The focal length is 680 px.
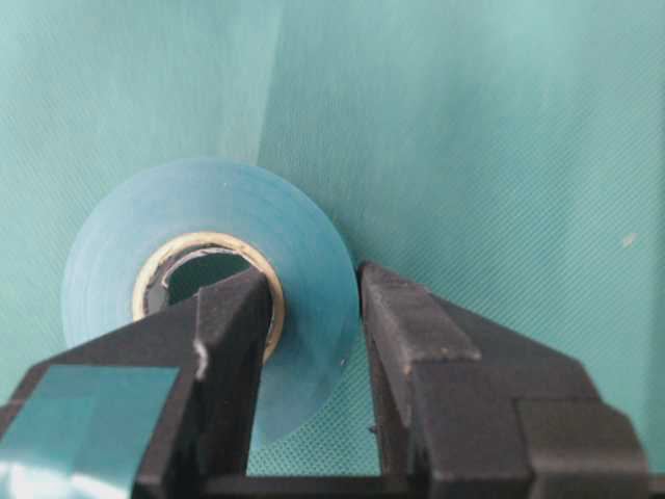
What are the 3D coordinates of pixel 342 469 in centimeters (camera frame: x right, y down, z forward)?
(0.4, 5.8, 18.5)

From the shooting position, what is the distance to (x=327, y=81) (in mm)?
203

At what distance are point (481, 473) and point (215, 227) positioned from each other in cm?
9.6

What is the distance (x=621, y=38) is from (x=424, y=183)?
75 millimetres

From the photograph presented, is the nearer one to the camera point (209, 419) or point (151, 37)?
point (209, 419)

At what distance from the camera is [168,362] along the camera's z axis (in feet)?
0.30

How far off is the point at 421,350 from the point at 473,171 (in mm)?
112

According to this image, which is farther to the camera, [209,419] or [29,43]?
[29,43]

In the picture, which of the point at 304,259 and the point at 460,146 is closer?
the point at 304,259

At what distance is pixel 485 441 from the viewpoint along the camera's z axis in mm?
78

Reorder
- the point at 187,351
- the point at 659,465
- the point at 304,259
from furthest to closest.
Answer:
the point at 659,465 → the point at 304,259 → the point at 187,351

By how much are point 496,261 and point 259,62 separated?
92 millimetres

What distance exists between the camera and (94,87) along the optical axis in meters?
0.20

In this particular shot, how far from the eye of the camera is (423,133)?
0.656ft

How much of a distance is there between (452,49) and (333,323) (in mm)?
99

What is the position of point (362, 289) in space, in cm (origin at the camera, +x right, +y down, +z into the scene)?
(0.7, 0.7, 15.0)

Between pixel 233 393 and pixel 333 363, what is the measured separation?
0.04 metres

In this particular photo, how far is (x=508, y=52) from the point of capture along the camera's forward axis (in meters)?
0.20

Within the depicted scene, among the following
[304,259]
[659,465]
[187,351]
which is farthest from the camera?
[659,465]

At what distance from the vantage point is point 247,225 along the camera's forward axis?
15.8 centimetres

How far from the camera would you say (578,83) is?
20.2 cm

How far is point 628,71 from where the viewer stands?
202 mm

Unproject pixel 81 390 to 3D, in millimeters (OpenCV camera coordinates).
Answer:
(-30, 16, 81)
